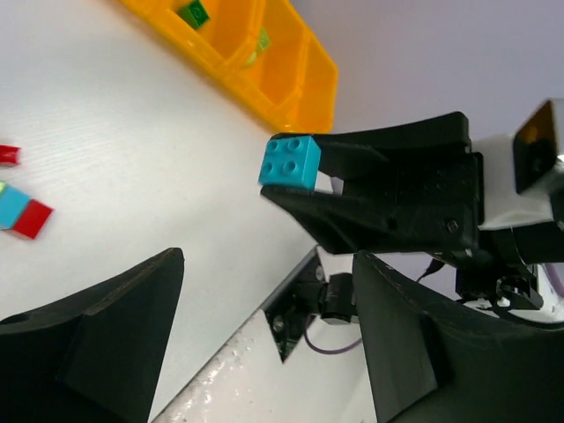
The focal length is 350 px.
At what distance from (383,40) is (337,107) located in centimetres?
16.0

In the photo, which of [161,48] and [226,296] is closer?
[161,48]

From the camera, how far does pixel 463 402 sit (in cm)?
6.4

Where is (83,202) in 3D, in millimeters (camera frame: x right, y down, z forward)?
(-204, -15, 357)

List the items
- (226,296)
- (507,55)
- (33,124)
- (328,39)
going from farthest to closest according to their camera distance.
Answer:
(328,39), (507,55), (226,296), (33,124)

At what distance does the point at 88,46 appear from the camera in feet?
1.202

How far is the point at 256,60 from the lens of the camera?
591 millimetres

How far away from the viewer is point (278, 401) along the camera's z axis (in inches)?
23.80

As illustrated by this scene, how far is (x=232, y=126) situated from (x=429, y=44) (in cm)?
40.3

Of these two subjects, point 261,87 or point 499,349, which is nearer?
point 499,349

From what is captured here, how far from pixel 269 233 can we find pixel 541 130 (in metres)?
0.459

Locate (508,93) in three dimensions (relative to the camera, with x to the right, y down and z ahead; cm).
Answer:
(40.4, -21.6, 59.8)

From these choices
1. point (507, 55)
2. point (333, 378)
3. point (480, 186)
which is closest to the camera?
point (480, 186)

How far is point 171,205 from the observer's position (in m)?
0.446

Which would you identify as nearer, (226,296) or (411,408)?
(411,408)

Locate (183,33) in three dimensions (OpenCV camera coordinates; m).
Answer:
(-0.118, -0.227, 0.423)

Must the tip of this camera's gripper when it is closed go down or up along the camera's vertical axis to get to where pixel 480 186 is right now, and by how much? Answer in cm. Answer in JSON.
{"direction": "up", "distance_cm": 3.5}

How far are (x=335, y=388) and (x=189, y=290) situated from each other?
491 mm

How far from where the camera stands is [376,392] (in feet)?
0.369

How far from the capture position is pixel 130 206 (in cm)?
40.0

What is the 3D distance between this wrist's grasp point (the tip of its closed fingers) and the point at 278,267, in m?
0.482

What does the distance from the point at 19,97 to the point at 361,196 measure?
32.2 centimetres

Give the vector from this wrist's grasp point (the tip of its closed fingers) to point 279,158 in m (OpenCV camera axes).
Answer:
(0.006, -0.053, 0.064)

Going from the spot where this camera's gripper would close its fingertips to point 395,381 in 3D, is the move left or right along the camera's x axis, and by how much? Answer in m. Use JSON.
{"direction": "right", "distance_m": 0.038}

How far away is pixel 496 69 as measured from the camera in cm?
59.3

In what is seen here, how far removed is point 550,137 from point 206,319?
1.426 ft

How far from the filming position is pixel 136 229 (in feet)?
1.325
